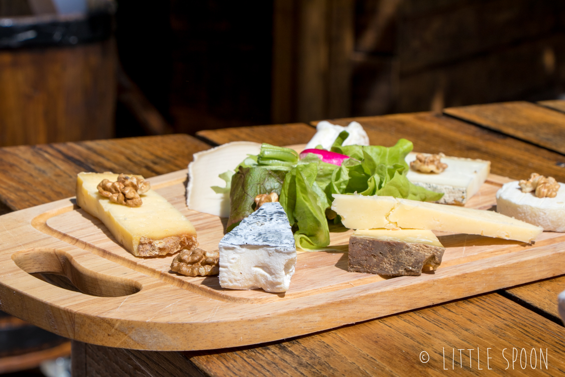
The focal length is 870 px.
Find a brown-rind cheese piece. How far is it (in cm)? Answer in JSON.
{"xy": [393, 251], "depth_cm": 52.5}
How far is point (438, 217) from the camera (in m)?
0.557
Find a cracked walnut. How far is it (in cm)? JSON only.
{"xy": [124, 190], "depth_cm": 59.8}
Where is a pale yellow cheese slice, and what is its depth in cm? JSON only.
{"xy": [428, 217], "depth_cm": 55.7}
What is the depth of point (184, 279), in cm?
52.4
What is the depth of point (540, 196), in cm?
60.9
